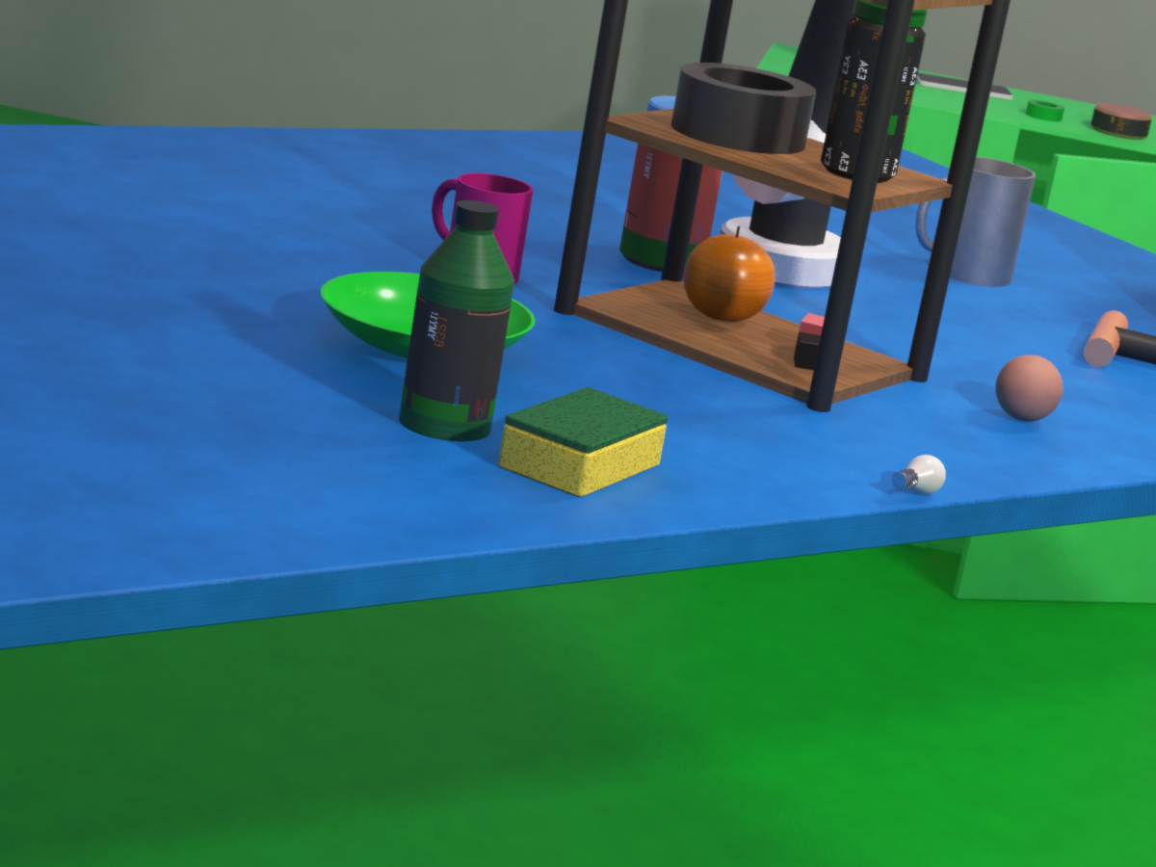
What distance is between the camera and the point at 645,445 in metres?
1.716

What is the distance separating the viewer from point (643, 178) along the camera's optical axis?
222.2 centimetres

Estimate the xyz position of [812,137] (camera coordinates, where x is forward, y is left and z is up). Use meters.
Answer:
(2.221, -0.213, 0.269)

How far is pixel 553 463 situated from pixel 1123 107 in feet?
7.178

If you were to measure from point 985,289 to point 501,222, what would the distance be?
0.542 m

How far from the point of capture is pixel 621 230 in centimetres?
236.1

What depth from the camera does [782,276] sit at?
2256mm

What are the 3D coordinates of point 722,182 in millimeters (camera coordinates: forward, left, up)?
(2625, -156, 269)

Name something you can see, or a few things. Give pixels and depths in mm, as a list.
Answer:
- sponge (582, 441): 1652 mm
- mug (987, 223): 2363 mm

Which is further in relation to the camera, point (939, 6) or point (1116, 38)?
point (1116, 38)

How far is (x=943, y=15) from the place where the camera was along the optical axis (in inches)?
199.74

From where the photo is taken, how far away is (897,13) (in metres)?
1.820

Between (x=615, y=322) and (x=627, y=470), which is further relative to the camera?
(x=615, y=322)

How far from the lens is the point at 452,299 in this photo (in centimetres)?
169.1

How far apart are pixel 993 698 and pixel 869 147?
1575mm

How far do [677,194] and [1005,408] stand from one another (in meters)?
0.368

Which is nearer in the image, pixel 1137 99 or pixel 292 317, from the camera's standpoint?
pixel 292 317

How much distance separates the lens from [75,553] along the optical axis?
4.724ft
